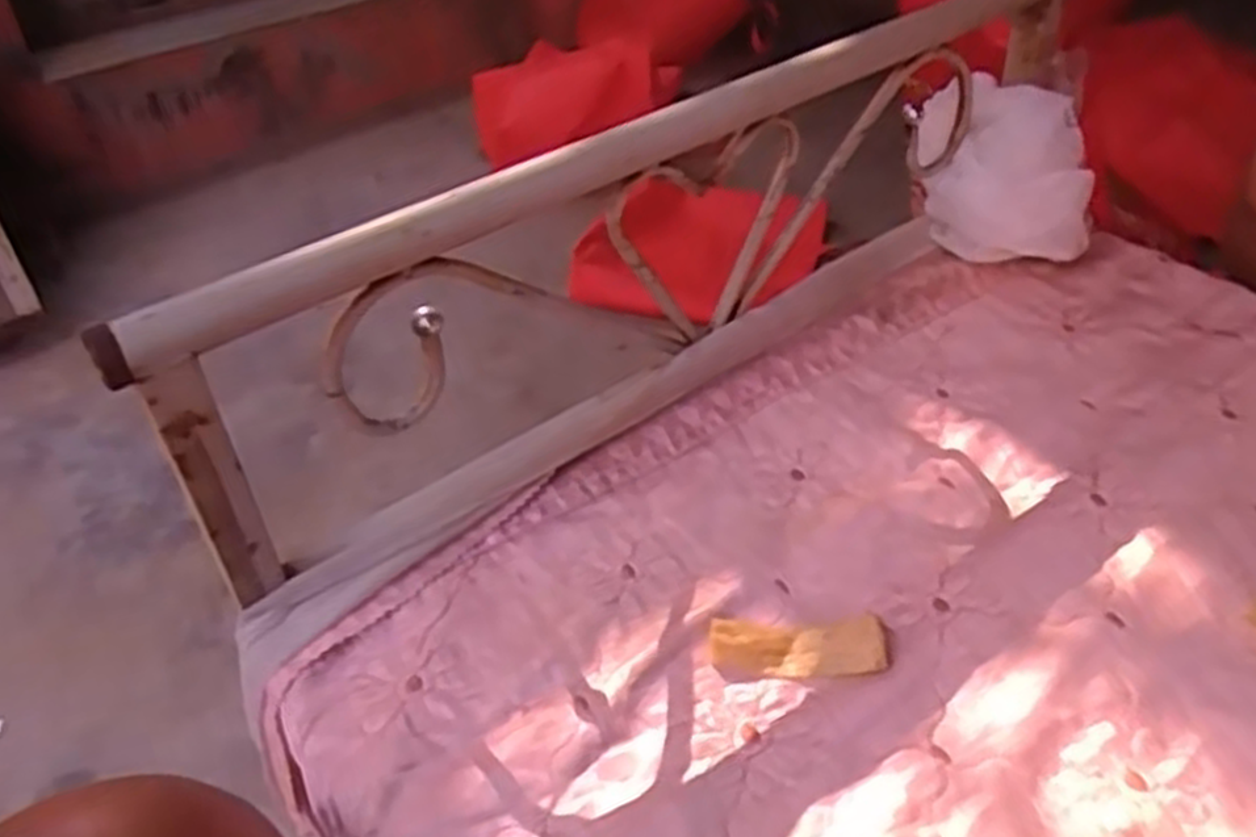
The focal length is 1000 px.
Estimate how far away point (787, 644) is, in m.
0.573
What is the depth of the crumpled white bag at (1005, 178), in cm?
85.4
